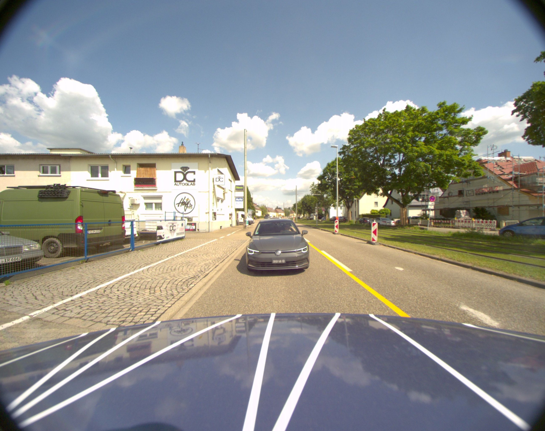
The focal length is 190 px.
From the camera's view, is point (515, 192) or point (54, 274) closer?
point (54, 274)

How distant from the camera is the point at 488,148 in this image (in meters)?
25.3

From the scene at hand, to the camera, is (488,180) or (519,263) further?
(488,180)

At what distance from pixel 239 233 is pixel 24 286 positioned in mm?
13834

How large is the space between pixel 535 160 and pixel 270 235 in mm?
43587

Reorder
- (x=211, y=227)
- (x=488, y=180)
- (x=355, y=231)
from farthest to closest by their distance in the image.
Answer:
(x=488, y=180) > (x=355, y=231) > (x=211, y=227)

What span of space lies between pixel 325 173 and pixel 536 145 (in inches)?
1172

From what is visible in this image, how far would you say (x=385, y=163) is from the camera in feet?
80.8

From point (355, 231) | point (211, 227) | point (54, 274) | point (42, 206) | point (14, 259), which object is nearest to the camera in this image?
point (14, 259)

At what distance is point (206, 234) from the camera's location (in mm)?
16694

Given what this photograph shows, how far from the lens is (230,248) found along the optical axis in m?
9.95

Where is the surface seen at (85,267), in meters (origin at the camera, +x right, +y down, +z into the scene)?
(-5.99, 1.58, 6.09)

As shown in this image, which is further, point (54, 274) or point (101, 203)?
point (101, 203)

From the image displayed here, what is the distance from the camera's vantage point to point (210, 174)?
17.8 meters

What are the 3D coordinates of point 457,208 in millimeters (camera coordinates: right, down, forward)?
(27847, -1462, 29068)

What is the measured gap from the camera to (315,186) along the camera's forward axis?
56372mm

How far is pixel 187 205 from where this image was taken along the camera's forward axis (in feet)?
58.6

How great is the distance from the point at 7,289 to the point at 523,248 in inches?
751

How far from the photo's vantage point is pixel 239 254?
28.7 ft

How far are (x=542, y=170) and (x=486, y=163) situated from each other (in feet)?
20.6

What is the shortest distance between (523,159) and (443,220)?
1292cm

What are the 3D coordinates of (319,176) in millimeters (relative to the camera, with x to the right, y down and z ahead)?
(9939, -8872, 41684)

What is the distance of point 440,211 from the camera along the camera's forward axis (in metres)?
33.5
